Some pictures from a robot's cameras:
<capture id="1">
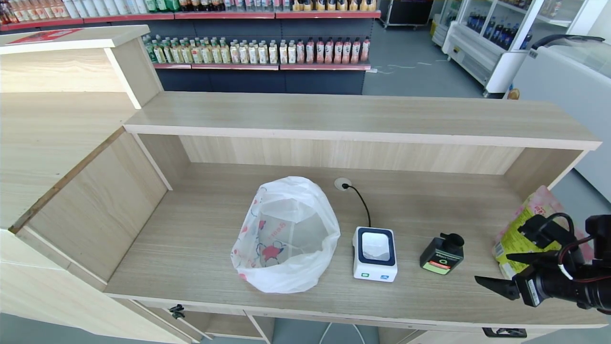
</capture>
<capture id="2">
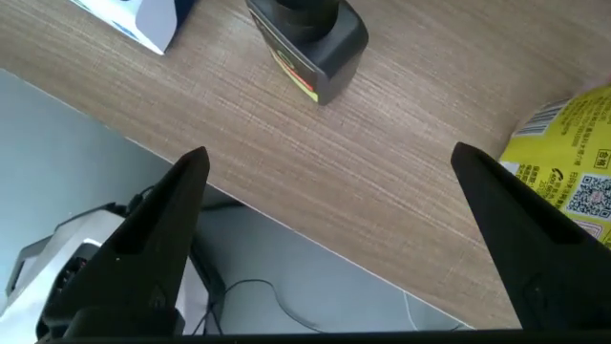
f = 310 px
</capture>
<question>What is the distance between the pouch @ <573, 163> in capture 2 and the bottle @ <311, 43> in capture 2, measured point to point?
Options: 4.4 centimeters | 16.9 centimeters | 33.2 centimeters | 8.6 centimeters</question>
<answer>16.9 centimeters</answer>
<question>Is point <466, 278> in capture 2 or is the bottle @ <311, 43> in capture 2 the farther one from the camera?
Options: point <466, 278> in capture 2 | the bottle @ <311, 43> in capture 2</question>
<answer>point <466, 278> in capture 2</answer>
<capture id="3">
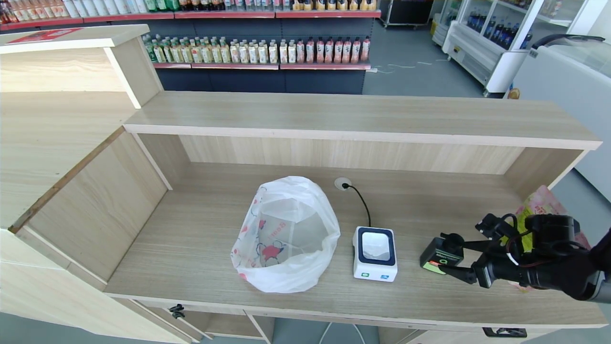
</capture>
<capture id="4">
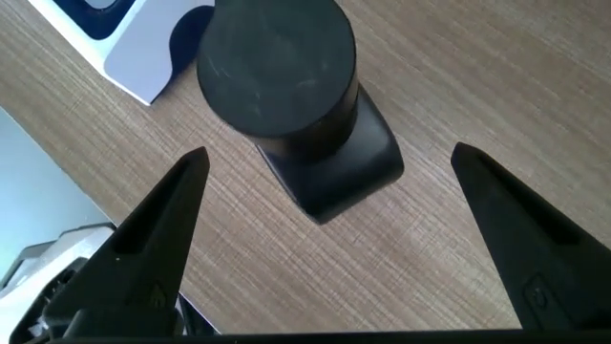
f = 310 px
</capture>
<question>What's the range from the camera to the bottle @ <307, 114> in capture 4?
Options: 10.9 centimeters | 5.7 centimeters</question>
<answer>5.7 centimeters</answer>
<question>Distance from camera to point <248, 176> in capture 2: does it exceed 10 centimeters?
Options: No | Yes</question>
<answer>Yes</answer>
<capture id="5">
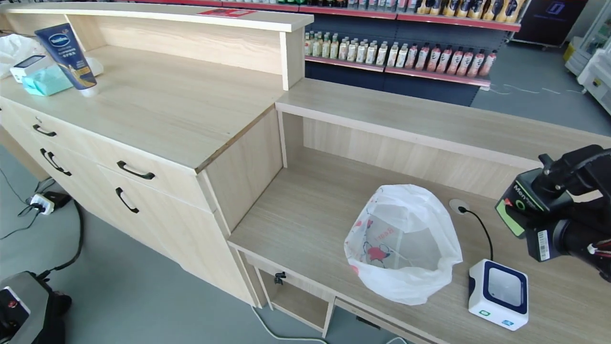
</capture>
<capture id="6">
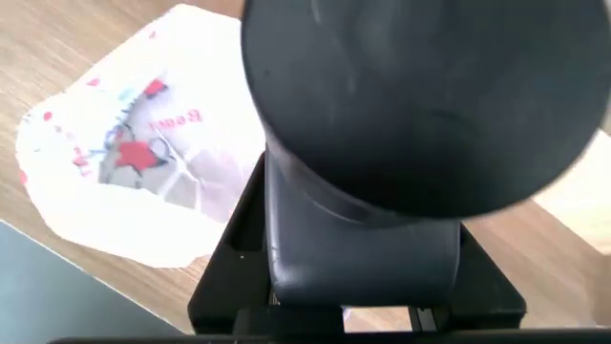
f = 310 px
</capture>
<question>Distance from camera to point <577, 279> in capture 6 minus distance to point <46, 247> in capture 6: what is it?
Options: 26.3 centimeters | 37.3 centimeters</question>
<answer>26.3 centimeters</answer>
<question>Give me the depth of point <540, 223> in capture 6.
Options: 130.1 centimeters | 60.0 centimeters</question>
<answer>60.0 centimeters</answer>
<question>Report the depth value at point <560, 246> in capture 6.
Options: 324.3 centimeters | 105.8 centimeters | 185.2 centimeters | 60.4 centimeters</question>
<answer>60.4 centimeters</answer>
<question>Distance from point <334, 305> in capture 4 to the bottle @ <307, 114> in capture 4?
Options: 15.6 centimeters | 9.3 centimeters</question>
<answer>15.6 centimeters</answer>
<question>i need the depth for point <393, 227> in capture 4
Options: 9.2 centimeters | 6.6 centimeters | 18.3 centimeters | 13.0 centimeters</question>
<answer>18.3 centimeters</answer>
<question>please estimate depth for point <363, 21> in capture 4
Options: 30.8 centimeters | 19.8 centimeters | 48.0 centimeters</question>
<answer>19.8 centimeters</answer>
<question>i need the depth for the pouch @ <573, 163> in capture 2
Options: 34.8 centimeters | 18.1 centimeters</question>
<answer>18.1 centimeters</answer>
